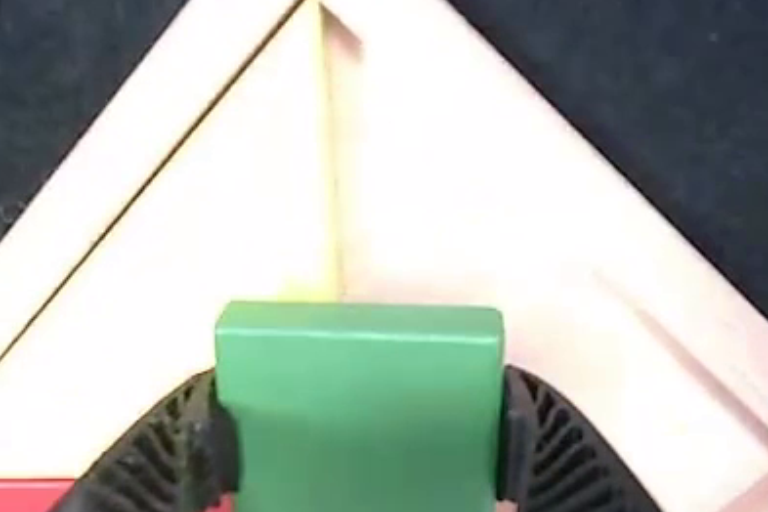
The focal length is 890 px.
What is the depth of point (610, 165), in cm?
12.8
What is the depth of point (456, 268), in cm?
13.2
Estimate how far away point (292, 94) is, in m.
0.121
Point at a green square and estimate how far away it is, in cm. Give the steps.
Pixel: (366, 407)
Endpoints: (236, 426), (496, 433)
Apparent span = √((496 − 236)² + (433 − 426)²) = 260 px
True span ≈ 3.6 cm
Distance = focal length × true span / apparent span = 890 × 3.6 / 260 = 12.3 cm
